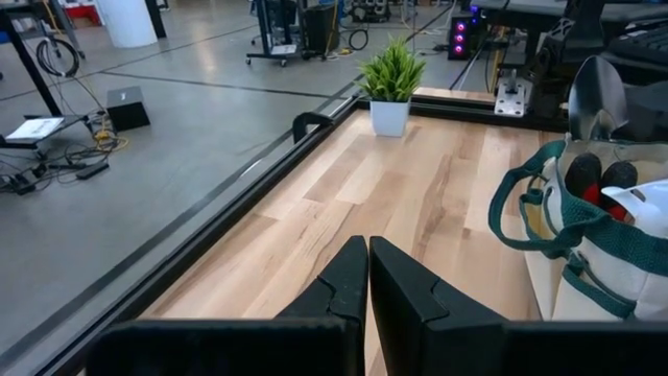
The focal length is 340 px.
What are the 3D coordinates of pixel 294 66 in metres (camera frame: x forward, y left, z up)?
(4.151, 0.519, 1.534)

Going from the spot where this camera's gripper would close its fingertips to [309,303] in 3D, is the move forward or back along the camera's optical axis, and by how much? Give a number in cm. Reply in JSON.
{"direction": "back", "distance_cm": 4.6}

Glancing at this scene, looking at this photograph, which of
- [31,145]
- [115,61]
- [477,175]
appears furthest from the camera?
[115,61]

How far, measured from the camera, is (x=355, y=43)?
15.854 feet

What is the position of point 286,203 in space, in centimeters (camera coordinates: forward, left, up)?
(48.0, 7.2, -1.7)

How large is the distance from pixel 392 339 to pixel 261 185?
43.4 centimetres

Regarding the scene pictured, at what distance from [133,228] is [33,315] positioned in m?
0.561

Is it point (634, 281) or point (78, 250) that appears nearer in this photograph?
point (634, 281)

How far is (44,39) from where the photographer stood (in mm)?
3642

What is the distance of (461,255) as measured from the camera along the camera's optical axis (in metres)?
0.378

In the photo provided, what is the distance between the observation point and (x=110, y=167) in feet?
7.939

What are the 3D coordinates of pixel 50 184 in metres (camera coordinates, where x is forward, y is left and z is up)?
(2.296, 1.968, 0.046)

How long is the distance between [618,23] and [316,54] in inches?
156.54

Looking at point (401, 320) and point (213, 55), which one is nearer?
point (401, 320)

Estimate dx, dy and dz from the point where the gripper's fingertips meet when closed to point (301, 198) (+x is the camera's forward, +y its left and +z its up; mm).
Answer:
(376, 61, 8)

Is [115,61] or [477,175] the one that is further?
[115,61]

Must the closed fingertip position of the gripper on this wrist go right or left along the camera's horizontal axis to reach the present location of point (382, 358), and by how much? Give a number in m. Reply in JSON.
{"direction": "right", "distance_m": 0.029}

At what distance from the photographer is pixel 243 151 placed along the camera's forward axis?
8.095 feet

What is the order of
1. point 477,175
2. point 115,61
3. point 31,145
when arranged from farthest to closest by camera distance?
point 115,61 → point 31,145 → point 477,175

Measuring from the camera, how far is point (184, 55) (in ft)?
16.062

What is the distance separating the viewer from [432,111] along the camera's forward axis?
2.270ft

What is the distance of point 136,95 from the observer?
9.988 ft

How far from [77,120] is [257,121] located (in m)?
1.610

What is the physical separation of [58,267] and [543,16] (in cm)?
220.7

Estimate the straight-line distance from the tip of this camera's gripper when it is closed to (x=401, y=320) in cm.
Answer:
3.9

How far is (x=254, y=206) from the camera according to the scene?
47.5 centimetres

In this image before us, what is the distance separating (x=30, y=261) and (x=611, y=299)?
90.31 inches
